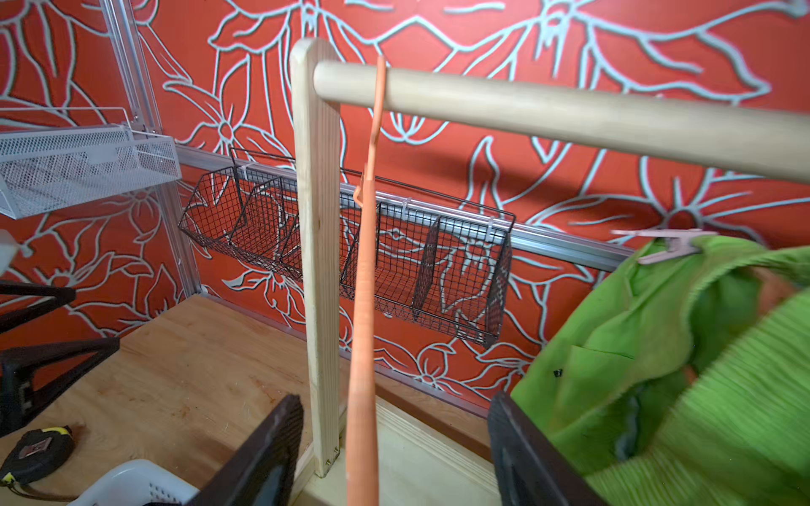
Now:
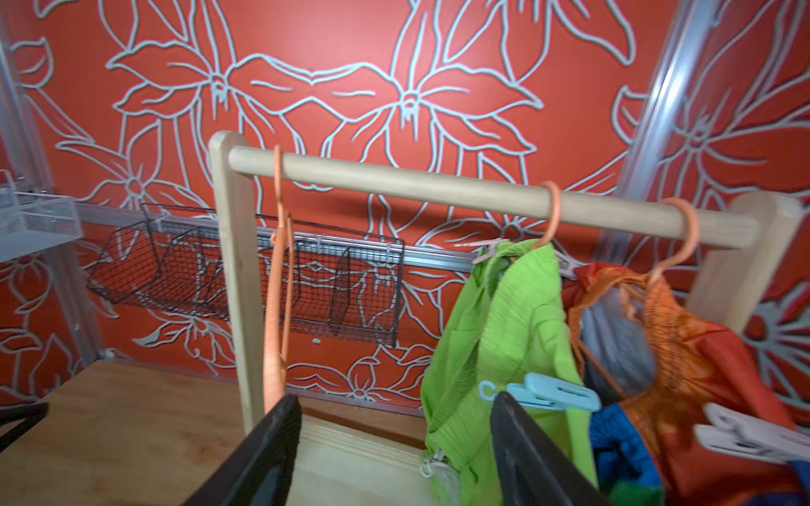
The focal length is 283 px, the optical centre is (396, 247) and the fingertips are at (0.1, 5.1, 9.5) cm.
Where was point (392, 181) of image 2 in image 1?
[571, 112]
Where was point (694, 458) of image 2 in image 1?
out of view
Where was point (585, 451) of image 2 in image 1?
out of view
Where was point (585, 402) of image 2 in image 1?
out of view
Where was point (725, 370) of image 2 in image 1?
out of view
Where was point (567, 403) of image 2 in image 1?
out of view
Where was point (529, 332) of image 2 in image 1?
out of view
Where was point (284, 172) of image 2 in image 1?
[389, 98]
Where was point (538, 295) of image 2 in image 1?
out of view
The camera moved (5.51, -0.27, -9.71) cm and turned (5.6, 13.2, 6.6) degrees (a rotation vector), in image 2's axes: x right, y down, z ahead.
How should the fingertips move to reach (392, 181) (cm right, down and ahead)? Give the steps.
Match in image 1: (571, 112)
Lens distortion: small
Without the rotation = (571, 112) rotated by (-5.6, -13.2, -6.6) degrees = (474, 143)
Shift in x = 474 - 392 = 82 px
Pixels from centre = 474 - 396 = 78 px
Depth = (focal length * move right - pixels from centre * move ahead) / shift = (283 * 5.51 - 78 * (-9.71)) / 82 = (1559.33 - (-757.38)) / 82 = 2316.71 / 82 = 28.3 cm
Right of the camera ~ -0.4 cm
Down from the camera ~ -6.1 cm
From the fingertips = (right, down, depth) - fingertips = (-0.4, -6.1, 28.3) - (0.1, 5.1, 9.5) = (-0.5, -11.2, 18.8) cm
Between the fingers? no
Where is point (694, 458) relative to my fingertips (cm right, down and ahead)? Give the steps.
Match in image 1: out of view, so can't triangulate
Depth ~ 20.6 cm
Right of the camera ~ 21.7 cm
Down from the camera ~ 14.4 cm
From the fingertips = (right, down, depth) - fingertips = (21.7, 14.4, 20.6) - (0.1, 5.1, 9.5) = (21.6, 9.3, 11.1) cm
Between the fingers? no
